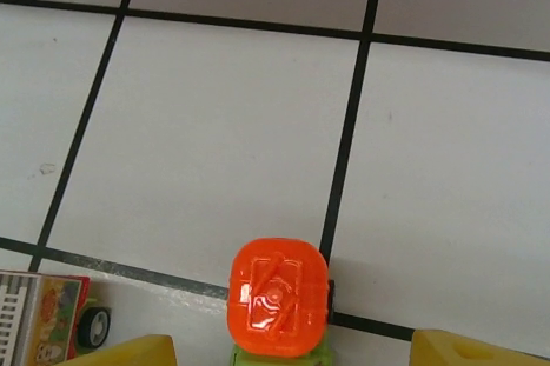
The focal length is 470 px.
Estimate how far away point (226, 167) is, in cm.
16.4
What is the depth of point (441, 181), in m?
0.152
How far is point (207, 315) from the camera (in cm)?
15.1
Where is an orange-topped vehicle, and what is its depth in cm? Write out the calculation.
Pixel: (279, 304)
Edges: (229, 326), (326, 328)
Size in the image = sqrt((326 - 229)^2 + (328 - 326)^2) = 97 px
Real size: about 2.4 cm
Depth = focal length * real size / size in the image = 470 * 2.4 / 97 = 11.6 cm
